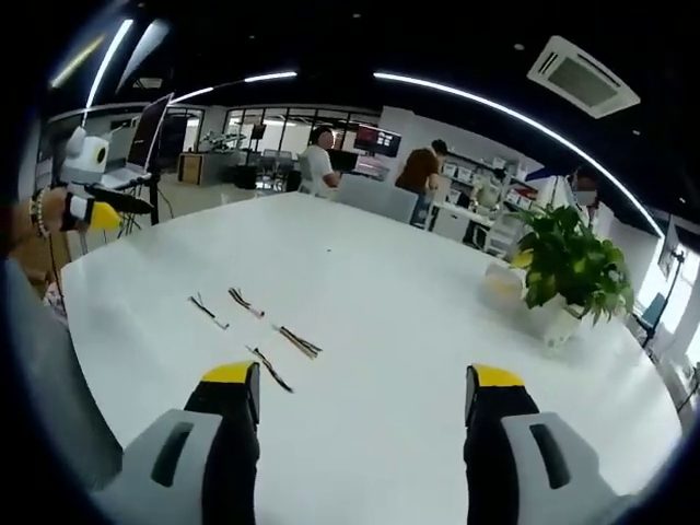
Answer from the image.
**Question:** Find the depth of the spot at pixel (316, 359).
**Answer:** ~28 centimeters.

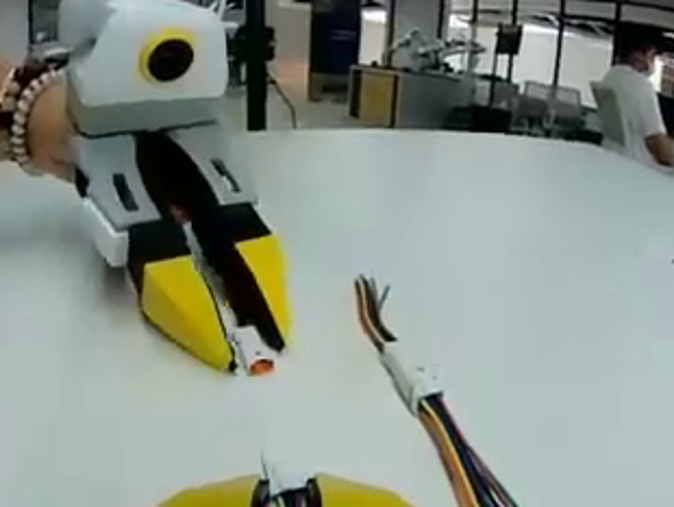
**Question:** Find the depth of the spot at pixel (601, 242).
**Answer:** ~34 centimeters.

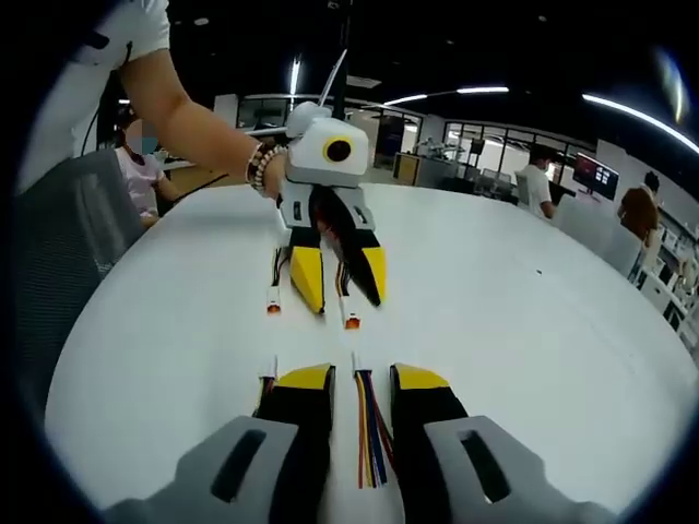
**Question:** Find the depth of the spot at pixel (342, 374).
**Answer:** ~12 centimeters.

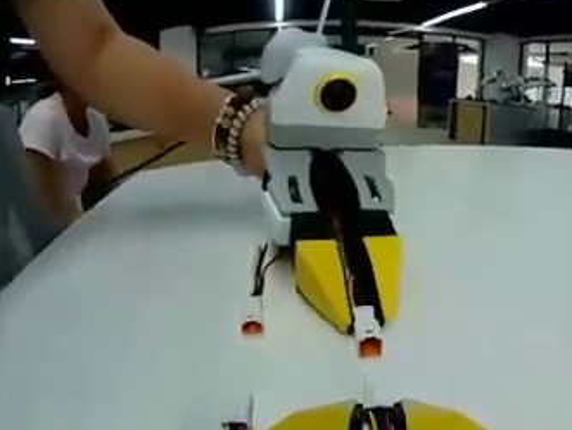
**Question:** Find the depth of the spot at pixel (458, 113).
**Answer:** ~483 centimeters.

